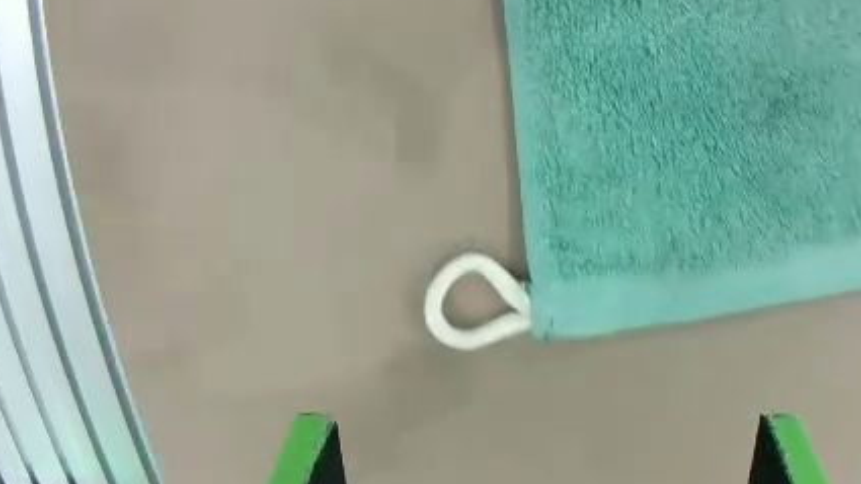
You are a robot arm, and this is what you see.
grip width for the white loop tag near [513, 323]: 30 millimetres
